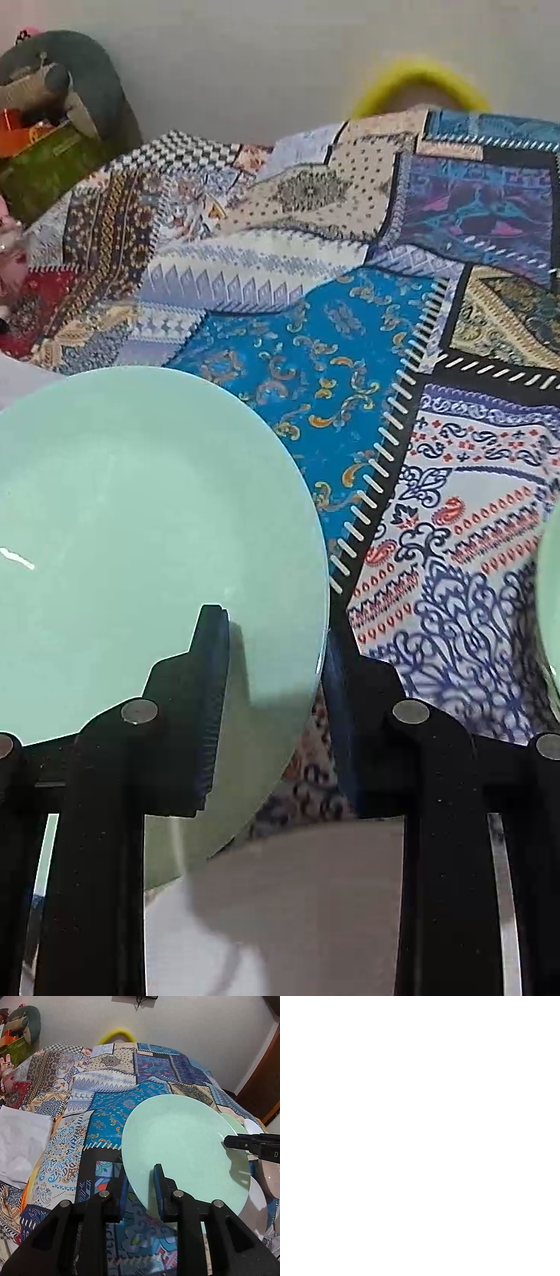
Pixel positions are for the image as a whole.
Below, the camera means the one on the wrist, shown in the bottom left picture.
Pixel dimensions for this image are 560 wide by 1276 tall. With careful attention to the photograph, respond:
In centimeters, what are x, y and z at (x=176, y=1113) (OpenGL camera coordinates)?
(4.9, 3.0, -17.0)

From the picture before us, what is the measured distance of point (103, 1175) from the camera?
204 mm

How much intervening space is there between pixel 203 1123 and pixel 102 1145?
0.177m

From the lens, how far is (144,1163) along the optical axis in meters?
0.123

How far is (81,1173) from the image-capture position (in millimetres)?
207

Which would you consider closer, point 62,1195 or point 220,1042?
point 62,1195

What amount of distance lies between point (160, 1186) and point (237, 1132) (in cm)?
37.1

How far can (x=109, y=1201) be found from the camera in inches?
2.89

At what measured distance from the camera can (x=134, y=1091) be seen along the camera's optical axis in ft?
1.181

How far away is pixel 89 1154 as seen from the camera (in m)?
0.229

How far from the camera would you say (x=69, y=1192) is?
7.32 inches

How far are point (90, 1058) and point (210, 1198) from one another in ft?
2.430

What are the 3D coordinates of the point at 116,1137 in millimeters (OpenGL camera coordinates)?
(-47, -3, -256)

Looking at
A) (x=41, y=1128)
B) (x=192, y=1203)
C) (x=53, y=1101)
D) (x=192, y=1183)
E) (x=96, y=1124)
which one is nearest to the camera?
(x=192, y=1203)

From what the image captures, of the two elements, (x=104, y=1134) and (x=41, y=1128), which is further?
(x=41, y=1128)

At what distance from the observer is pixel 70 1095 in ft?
1.276

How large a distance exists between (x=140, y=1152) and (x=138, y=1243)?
146mm
